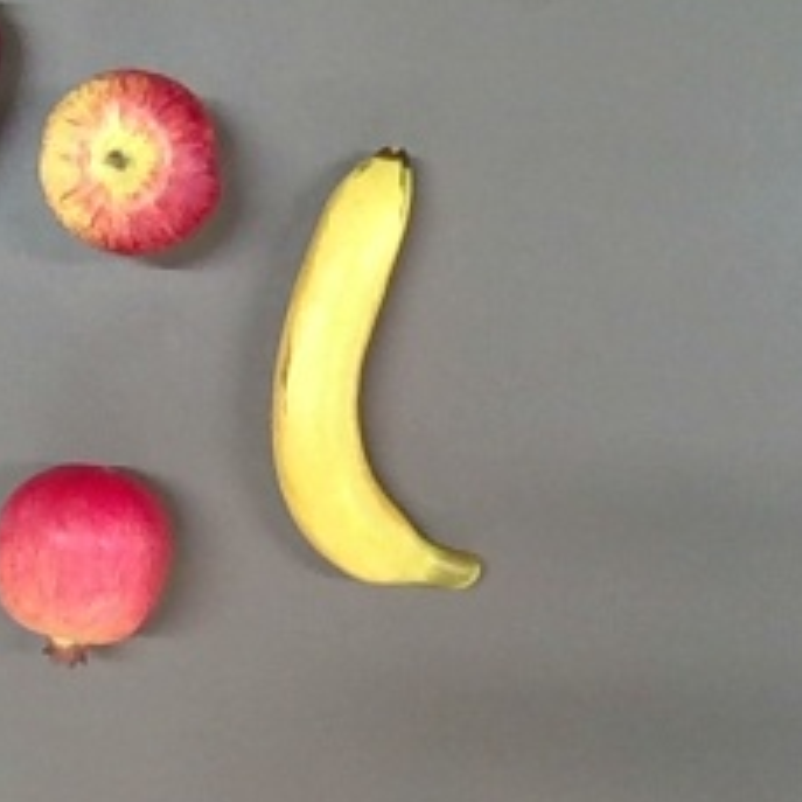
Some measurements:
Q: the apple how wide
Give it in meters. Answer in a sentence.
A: That'd be about 0.072 metres.
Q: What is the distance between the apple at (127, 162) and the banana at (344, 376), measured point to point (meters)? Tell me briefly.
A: About 0.124 metres apart.
